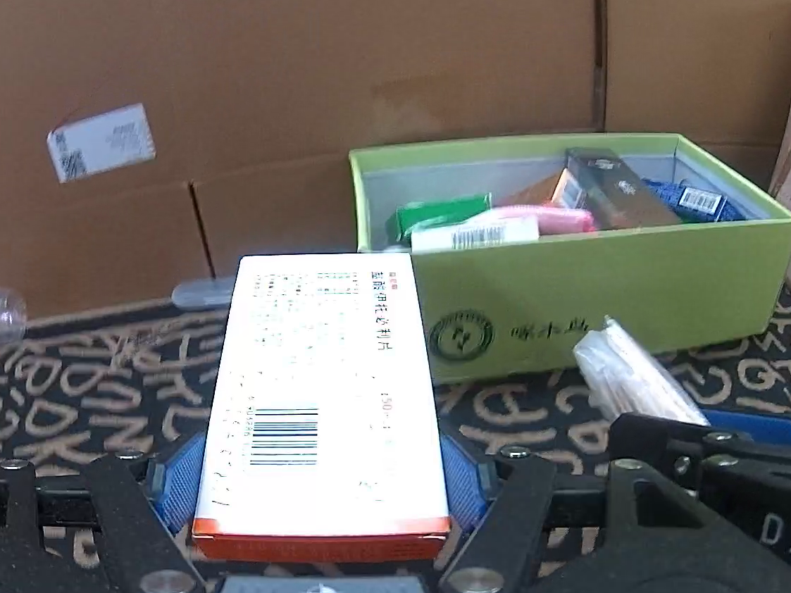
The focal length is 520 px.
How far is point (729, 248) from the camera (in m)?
0.225
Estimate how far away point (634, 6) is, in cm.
31.3
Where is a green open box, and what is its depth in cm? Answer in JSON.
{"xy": [575, 292], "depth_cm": 24.6}
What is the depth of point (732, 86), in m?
0.343
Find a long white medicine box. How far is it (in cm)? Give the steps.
Pixel: (321, 391)
Endpoints: (213, 408), (434, 408)
Apparent span = 434 - 213 = 221 px
Real span: about 5.8 cm
Depth = focal length * real span / apparent span = 520 * 5.8 / 221 = 13.6 cm
